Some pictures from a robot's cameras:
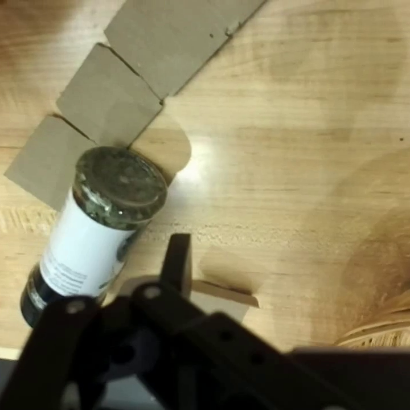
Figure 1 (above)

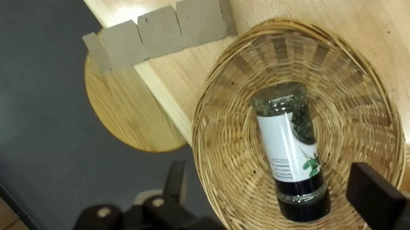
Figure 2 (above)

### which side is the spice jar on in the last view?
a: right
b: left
a

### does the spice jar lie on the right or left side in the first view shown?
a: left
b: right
a

